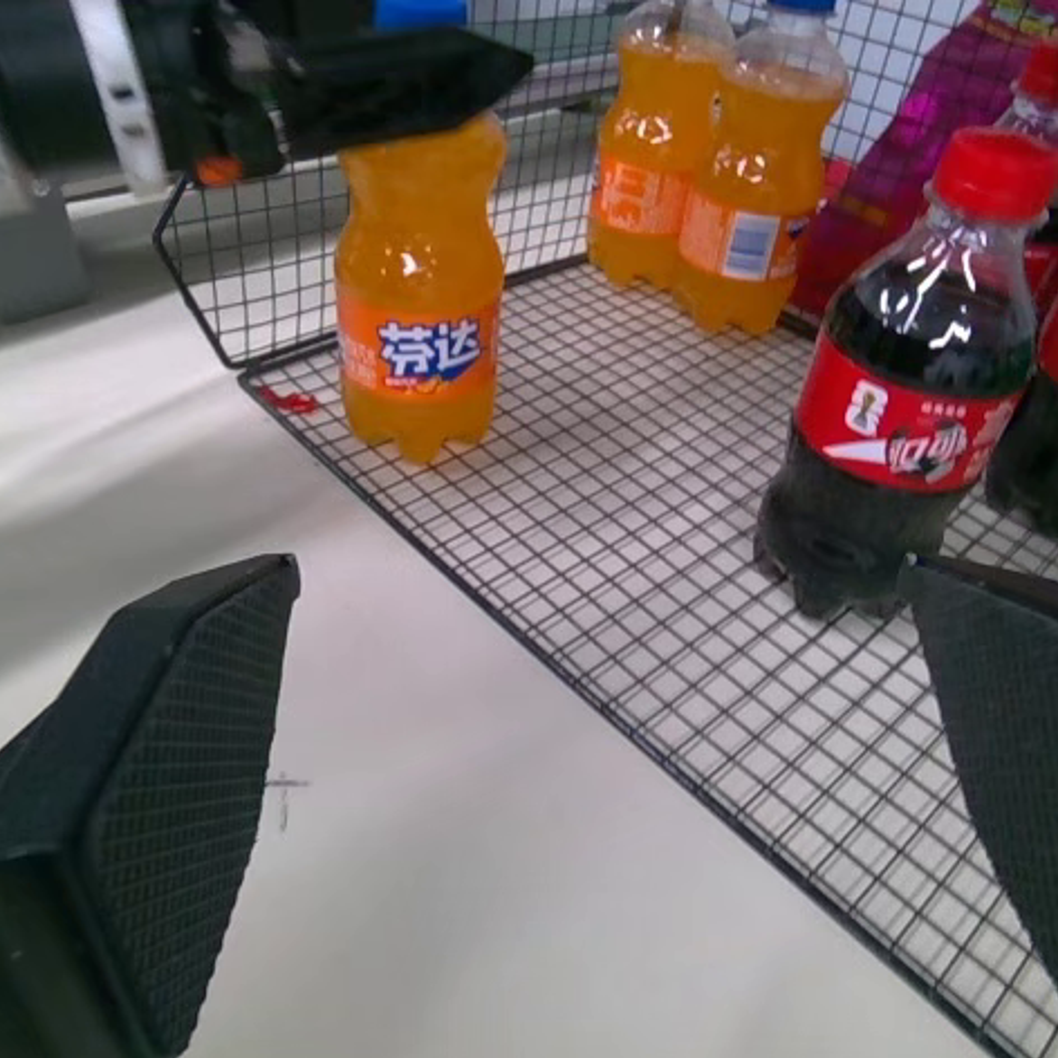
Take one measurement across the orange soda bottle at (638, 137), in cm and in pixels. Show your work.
Actual span ≈ 5.8 cm
Edges: (600, 129), (708, 152)
Span in the image = √((708 − 600)² + (152 − 129)²) = 110 px
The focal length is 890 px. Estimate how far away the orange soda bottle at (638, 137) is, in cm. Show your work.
Distance from the camera = focal length × actual span / span in the image = 890 × 5.8 / 110 = 46.9 cm
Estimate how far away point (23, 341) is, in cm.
40.0
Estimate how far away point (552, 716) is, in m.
0.277
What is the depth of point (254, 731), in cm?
8.8
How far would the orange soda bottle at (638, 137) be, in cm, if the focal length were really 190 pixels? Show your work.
Distance from the camera = focal length × actual span / span in the image = 190 × 5.8 / 110 = 10.0 cm
